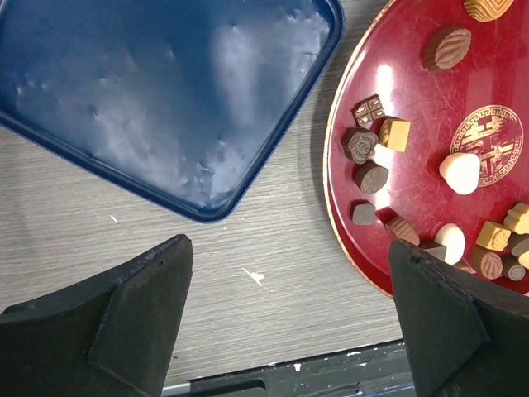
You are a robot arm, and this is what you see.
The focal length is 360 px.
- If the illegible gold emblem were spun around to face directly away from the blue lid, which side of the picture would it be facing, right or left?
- Right.
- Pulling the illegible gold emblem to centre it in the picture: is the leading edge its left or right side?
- Left.
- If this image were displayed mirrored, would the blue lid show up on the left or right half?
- Right.
